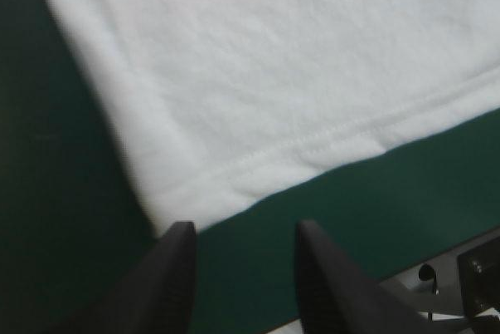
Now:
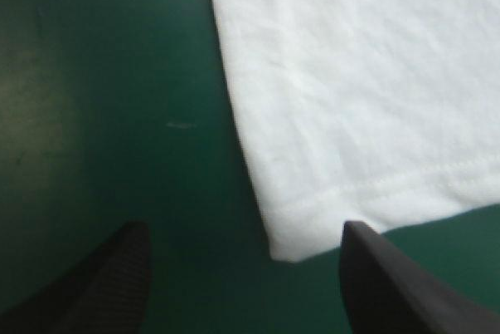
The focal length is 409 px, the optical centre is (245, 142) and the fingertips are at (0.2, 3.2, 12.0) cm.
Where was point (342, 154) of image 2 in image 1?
[206, 142]
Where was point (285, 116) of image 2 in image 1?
[147, 115]
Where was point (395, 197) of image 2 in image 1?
[258, 171]
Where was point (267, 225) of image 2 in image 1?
[147, 213]
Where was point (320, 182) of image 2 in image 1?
[191, 169]
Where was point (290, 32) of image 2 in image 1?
[135, 41]
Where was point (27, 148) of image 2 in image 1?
out of view
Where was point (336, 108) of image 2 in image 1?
[193, 103]
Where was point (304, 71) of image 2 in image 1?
[156, 73]
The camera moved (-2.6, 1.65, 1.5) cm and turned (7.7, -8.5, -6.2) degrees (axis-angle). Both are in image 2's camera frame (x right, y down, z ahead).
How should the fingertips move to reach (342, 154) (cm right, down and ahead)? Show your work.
In image 1: (206, 142)
Lens distortion: small
With the camera's turn undone = (206, 142) rotated by (-7.7, 8.5, 6.2) degrees = (264, 196)
Parallax in x = 264 - 342 = -78 px
Pixels from centre = 264 - 245 = 19 px
Depth = (focal length * move right - pixels from centre * move ahead) / parallax = (409 * (-2.6) - 19 * 1.5) / (-78) = (-1063.4 - 28.5) / (-78) = -1091.9 / (-78) = 14.0 cm
Right of the camera = (x - centre x) * depth / focal length = (342 - 245) * 14.0 / 409 = 3.3 cm
Down from the camera = (y - centre y) * depth / focal length = (154 - 142) * 14.0 / 409 = 0.4 cm
Offset = (right, down, depth) - fingertips = (3.3, 0.4, 14.0) - (0.2, 3.2, 12.0) = (3.1, -2.8, 2.0) cm
Would closing now pinch that exact spot? no
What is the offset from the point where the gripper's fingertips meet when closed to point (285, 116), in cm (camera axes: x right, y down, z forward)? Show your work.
In image 1: (147, 115)
Lens distortion: small
With the camera's turn undone = (147, 115) rotated by (-7.7, 8.5, 6.2) degrees = (210, 163)
Parallax in x = 210 - 285 = -75 px
Pixels from centre = 210 - 245 = -35 px
Depth = (focal length * move right - pixels from centre * move ahead) / parallax = (409 * (-2.6) - (-35) * 1.5) / (-75) = (-1063.4 - (-52.5)) / (-75) = -1010.9 / (-75) = 13.5 cm
Right of the camera = (x - centre x) * depth / focal length = (285 - 245) * 13.5 / 409 = 1.3 cm
Down from the camera = (y - centre y) * depth / focal length = (116 - 142) * 13.5 / 409 = -0.9 cm
Offset = (right, down, depth) - fingertips = (1.3, -0.9, 13.5) - (0.2, 3.2, 12.0) = (1.1, -4.1, 1.5) cm
Would closing now pinch that exact spot? no
